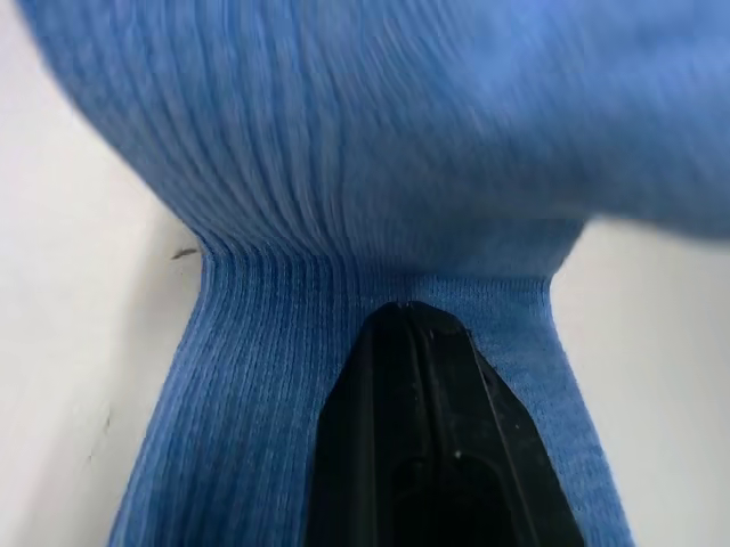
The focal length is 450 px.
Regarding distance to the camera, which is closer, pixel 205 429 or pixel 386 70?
pixel 386 70

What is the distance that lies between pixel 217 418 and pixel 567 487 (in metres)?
0.066

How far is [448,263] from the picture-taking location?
100mm

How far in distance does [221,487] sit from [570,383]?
73 millimetres

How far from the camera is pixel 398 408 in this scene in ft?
0.202

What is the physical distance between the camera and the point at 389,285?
0.100 metres

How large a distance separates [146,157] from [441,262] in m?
0.061

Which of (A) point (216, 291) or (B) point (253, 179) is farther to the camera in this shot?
(A) point (216, 291)

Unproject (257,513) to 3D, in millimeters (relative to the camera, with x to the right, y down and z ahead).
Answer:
(-18, 41, 76)

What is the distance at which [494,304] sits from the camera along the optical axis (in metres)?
0.104

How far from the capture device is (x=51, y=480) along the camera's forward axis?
87 millimetres

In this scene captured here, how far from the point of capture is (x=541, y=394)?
93mm

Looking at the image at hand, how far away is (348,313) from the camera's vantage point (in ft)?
0.321

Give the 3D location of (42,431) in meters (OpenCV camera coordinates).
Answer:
(-0.067, 0.033, 0.093)

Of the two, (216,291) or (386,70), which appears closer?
(386,70)

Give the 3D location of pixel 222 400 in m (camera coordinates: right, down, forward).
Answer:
(-0.026, 0.024, 0.084)

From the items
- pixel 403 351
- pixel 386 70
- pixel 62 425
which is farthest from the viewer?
pixel 62 425

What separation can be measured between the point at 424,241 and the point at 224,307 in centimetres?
4.5

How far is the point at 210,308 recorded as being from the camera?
3.86 inches

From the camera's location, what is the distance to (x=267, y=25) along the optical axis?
56 mm

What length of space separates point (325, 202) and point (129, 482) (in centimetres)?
6.2

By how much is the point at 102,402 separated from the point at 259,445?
40 millimetres

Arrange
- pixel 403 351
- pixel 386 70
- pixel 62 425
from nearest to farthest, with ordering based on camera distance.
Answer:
pixel 386 70 < pixel 403 351 < pixel 62 425
